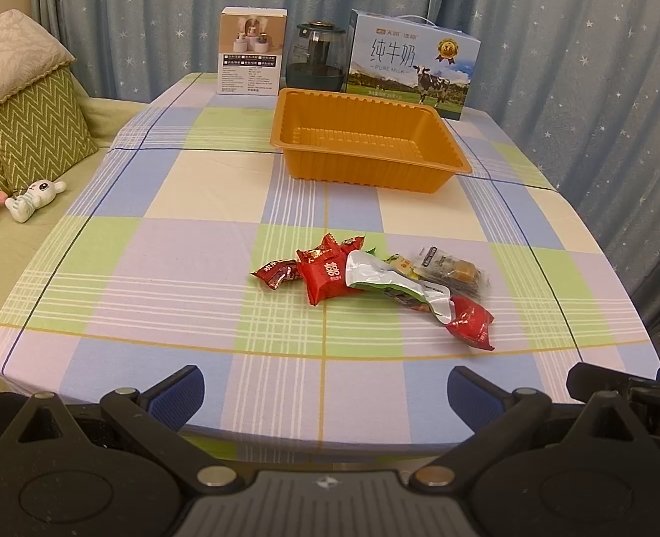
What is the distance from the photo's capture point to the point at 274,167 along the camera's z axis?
522 mm

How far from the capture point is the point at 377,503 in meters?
0.053

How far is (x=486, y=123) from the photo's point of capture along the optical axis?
0.821 meters

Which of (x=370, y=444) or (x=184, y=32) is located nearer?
(x=370, y=444)

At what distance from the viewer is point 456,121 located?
2.556 feet

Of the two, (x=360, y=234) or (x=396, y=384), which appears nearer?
(x=396, y=384)

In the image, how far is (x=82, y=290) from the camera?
12.72 inches

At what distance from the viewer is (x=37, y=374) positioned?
0.817 feet

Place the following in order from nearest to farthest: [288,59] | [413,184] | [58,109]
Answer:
1. [413,184]
2. [288,59]
3. [58,109]

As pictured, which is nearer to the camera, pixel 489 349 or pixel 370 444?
pixel 370 444

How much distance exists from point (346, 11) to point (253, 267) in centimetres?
89.7

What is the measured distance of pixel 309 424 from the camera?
0.270m

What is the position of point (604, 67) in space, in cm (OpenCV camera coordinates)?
(75.4, -55.8, 70.7)

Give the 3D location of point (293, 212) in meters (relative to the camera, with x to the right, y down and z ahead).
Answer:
(-0.045, -0.068, 0.452)

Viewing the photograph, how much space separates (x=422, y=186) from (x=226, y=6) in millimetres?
895

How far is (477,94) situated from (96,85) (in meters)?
1.398

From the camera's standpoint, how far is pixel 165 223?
40.9cm

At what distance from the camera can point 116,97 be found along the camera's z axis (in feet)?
3.870

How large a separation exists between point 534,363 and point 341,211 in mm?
291

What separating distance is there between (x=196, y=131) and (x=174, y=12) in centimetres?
73.2

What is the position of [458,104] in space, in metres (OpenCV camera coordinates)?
(0.293, -0.376, 0.762)

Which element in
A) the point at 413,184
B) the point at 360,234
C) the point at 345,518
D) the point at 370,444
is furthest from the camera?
the point at 413,184

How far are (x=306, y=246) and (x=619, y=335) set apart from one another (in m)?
0.421
